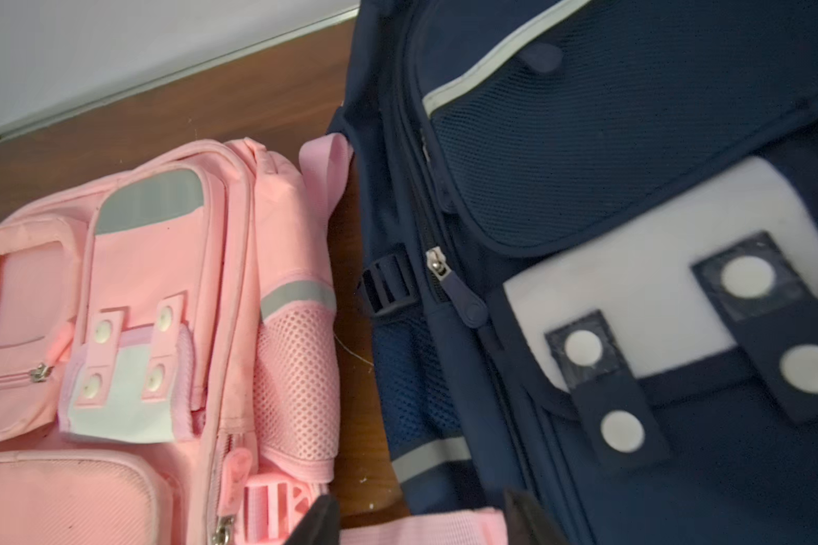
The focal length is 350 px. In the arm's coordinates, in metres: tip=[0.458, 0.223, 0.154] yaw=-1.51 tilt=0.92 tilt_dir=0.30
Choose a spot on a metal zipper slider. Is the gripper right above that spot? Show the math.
Metal zipper slider: pixel (465, 301)
Where the gripper would land: (445, 500)
Error right in the picture ≈ 0.018 m
Error up in the picture ≈ 0.089 m
Picture right, in the arm's axes = (cos(yaw), sin(yaw)) = (cos(-1.51), sin(-1.51)) = (0.061, -0.998)
Picture up, in the arm's axes = (-sin(yaw), cos(yaw)) = (0.998, 0.061)
Move = error right × picture right + error up × picture up = 0.018 × (0.061, -0.998) + 0.089 × (0.998, 0.061) = (0.090, -0.013) m
Target = tip + move = (0.458, 0.223) + (0.090, -0.013) = (0.548, 0.210) m
Distance to move = √(0.090² + (-0.013)²) = 0.091 m
Lined up (within 0.02 m)? 0.091 ≥ 0.02, so no
